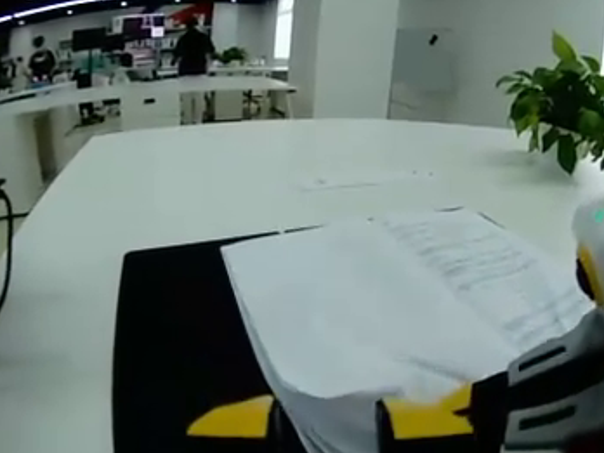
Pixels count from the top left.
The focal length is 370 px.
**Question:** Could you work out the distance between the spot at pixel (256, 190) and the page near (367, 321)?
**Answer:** 0.324 m

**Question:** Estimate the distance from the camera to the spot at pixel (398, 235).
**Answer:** 0.415 m

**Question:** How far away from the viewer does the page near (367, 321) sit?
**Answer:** 0.285 m

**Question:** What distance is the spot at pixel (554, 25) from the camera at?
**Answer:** 1.907 m

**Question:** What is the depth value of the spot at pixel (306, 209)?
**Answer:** 0.493 m

